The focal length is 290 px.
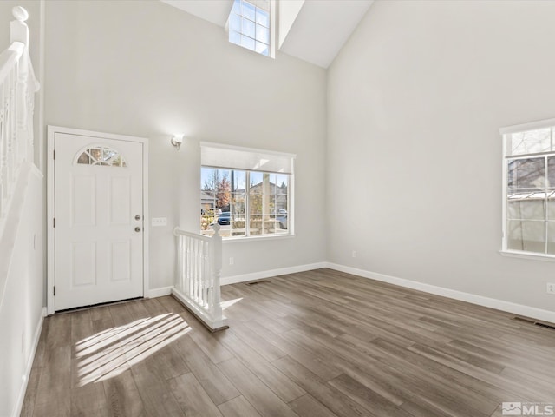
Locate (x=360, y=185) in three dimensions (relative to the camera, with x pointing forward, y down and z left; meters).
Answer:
(5.34, -0.43, -1.53)

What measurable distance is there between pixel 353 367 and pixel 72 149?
3.89m

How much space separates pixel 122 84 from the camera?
12.6 ft

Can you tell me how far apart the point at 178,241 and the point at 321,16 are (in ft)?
15.1

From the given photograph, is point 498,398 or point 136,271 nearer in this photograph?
point 498,398

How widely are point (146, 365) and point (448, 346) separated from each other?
2.64 metres

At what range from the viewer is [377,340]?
277cm

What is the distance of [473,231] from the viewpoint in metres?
3.83

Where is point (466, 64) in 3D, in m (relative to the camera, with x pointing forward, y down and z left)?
(3.87, -1.92, -2.53)

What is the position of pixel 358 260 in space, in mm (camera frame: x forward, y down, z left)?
(5363, 959, -1506)

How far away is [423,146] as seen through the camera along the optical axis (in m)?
4.37

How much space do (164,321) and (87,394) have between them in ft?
4.05

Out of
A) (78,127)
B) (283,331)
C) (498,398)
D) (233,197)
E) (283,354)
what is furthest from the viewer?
(233,197)

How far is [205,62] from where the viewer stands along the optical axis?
4516 mm

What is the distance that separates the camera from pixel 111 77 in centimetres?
377

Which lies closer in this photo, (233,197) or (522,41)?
(522,41)

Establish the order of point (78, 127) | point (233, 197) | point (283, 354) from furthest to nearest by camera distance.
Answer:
1. point (233, 197)
2. point (78, 127)
3. point (283, 354)

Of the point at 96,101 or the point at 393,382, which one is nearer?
the point at 393,382

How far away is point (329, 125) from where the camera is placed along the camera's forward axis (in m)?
5.95

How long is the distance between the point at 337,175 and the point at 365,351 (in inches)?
149

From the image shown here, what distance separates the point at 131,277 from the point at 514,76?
17.9 feet

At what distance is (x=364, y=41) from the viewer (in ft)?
17.2

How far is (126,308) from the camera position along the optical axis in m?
3.61
